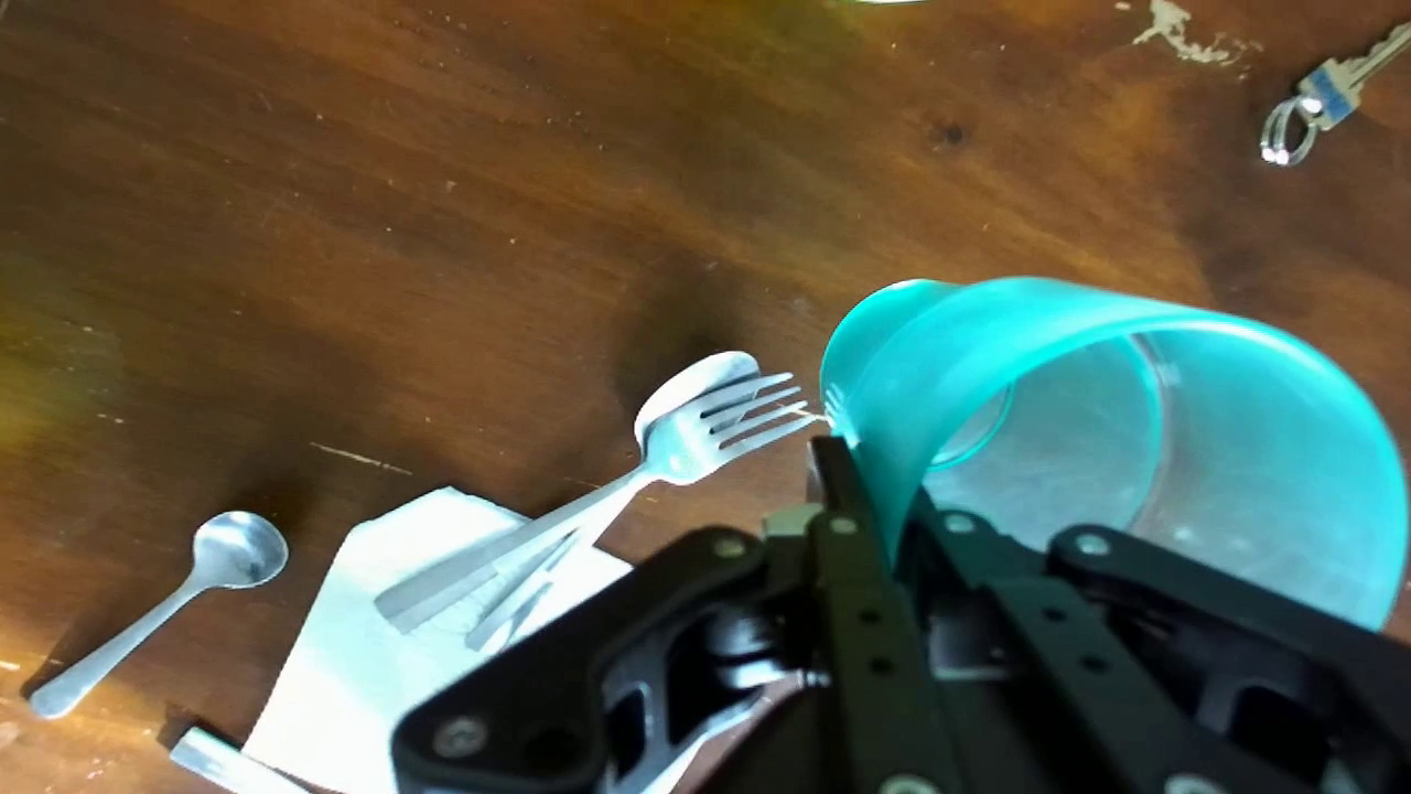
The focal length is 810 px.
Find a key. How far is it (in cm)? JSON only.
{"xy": [1328, 93], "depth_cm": 29.4}
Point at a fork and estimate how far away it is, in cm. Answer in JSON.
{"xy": [689, 441], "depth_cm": 30.1}
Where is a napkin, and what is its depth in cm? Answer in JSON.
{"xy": [364, 651], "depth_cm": 31.4}
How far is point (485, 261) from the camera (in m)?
0.281
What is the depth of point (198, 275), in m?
0.272
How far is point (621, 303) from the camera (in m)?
0.291
